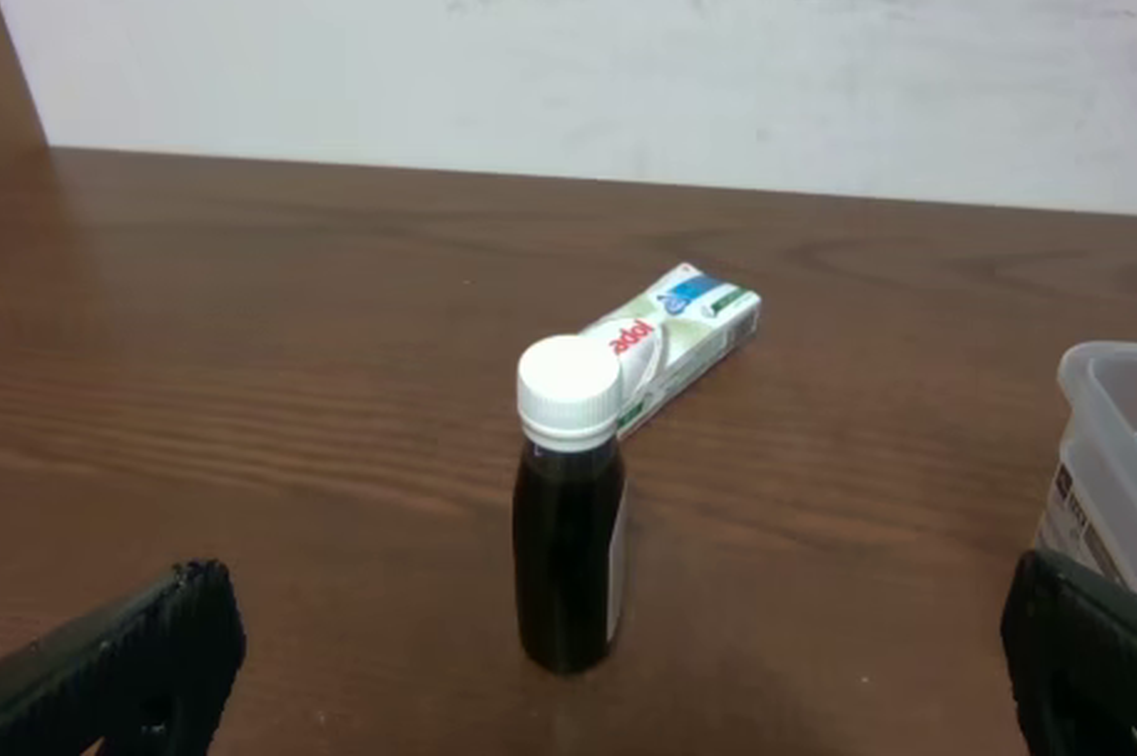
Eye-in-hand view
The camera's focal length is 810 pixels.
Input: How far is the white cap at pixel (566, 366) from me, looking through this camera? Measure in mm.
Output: 231 millimetres
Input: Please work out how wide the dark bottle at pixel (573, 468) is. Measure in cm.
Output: 3.4 centimetres
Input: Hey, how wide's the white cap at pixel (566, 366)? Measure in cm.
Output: 2.9 centimetres
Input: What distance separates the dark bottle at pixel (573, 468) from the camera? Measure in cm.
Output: 23.4 centimetres
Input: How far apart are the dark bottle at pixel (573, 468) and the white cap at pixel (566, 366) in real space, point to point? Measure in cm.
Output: 3.0 centimetres
